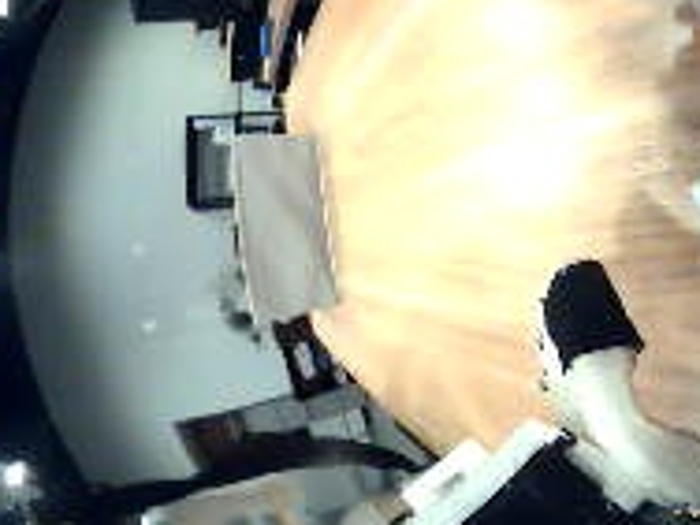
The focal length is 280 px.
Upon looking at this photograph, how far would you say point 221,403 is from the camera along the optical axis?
2.692 m

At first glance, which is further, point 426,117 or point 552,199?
point 426,117

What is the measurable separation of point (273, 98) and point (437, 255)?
304.7cm

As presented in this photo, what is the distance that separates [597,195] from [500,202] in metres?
0.063

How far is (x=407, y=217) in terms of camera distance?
0.860 feet

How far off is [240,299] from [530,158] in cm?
285.0

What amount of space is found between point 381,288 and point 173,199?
287.6cm

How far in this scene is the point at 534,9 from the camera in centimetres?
9.2

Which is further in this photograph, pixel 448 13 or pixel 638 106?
pixel 448 13

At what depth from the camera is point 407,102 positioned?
8.82 inches

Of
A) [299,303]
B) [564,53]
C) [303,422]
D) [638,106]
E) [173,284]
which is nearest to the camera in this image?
[638,106]

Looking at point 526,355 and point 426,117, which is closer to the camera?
point 526,355

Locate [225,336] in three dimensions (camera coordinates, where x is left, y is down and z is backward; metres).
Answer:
(1.233, 0.731, -2.709)

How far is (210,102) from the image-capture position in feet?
8.488

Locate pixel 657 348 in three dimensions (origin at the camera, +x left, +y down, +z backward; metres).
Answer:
(-0.134, 0.046, -0.076)

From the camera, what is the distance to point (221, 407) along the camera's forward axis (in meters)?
2.695

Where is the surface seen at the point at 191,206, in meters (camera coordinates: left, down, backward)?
(1.475, -0.466, -2.463)

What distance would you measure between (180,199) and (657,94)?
3117mm

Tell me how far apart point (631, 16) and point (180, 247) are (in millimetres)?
3070

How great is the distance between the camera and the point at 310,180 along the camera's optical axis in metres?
0.504

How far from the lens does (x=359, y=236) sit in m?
0.390

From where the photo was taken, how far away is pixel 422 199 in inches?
9.14

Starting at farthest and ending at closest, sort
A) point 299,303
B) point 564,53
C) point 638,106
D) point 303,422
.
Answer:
point 303,422 → point 299,303 → point 564,53 → point 638,106
